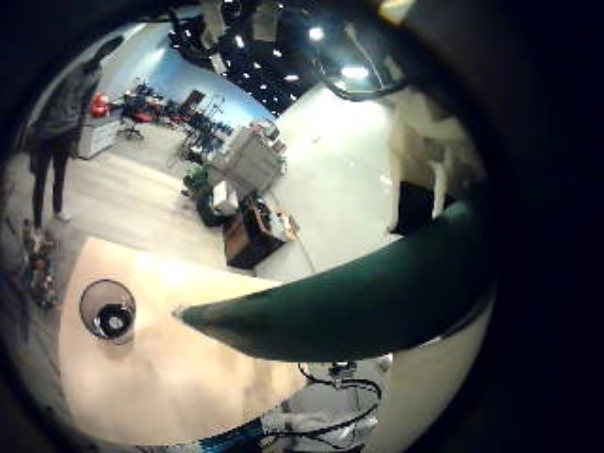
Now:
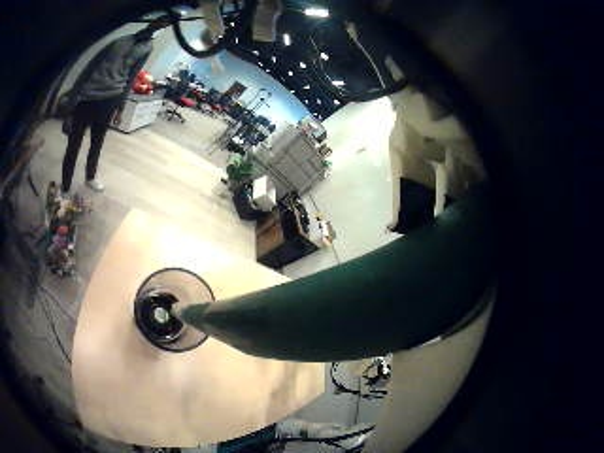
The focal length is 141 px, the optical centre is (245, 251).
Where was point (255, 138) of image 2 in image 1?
[213, 145]
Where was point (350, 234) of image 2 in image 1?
[313, 225]
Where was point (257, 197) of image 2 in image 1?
[218, 203]
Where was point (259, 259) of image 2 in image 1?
[229, 263]
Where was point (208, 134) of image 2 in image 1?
[167, 148]
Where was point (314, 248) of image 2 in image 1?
[279, 243]
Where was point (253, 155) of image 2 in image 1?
[210, 163]
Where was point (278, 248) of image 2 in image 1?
[245, 249]
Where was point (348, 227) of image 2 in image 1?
[310, 218]
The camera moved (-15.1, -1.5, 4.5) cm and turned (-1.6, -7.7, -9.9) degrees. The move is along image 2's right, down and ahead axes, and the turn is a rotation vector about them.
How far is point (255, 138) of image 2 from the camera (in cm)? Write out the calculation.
Same point in image 1: (213, 145)
Lens distortion: too large to triangulate
Estimated depth ~ 307.8 cm
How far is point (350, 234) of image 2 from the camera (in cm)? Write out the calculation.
Same point in image 1: (313, 225)
Lens distortion: too large to triangulate
Estimated depth ~ 132.3 cm
